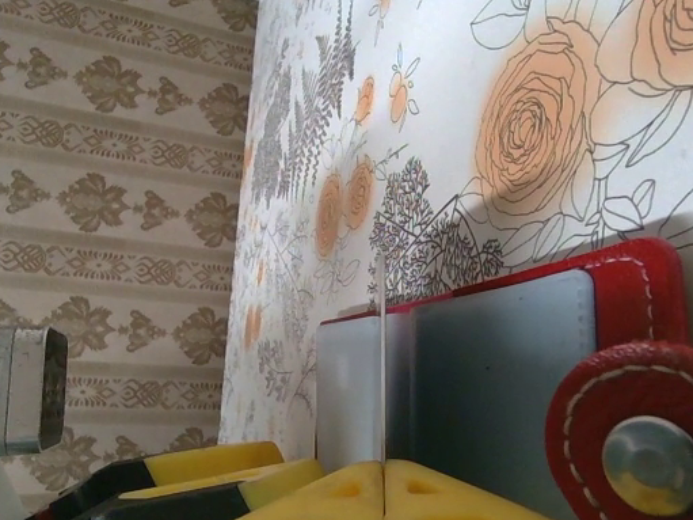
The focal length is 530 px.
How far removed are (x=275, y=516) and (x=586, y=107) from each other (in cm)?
8.5

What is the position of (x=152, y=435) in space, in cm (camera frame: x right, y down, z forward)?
(-22.1, 20.0, 60.6)

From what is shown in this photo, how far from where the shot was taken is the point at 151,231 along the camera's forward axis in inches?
24.99

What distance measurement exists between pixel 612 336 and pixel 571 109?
0.155ft

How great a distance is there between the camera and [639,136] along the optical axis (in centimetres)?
8.2

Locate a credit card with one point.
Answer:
(381, 353)

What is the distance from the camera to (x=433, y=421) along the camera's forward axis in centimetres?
11.4

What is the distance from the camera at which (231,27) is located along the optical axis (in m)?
0.70

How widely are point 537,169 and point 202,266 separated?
1.911 ft

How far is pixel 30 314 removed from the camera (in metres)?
0.58

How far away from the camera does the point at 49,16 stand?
24.76 inches

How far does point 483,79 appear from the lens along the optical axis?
0.13 m

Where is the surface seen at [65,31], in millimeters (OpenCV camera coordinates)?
(-320, -260, 632)

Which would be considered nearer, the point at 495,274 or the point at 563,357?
the point at 563,357

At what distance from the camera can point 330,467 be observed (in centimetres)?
16.7

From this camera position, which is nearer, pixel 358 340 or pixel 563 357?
pixel 563 357

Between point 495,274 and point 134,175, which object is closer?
point 495,274

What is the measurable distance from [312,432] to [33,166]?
0.53 meters
